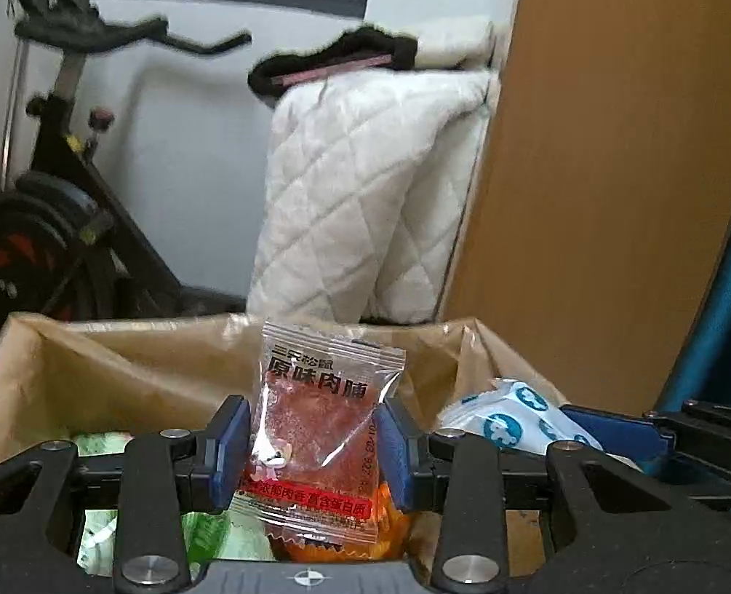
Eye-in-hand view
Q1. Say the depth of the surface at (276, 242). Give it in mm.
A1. around 780 millimetres

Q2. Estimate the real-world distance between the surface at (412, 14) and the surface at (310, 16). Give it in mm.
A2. around 220 millimetres

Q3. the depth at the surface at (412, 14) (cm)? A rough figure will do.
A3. around 103 centimetres

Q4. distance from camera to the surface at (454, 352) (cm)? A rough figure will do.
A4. around 37 centimetres

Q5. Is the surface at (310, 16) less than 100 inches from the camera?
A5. yes

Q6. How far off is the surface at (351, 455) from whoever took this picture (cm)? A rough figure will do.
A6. around 15 centimetres

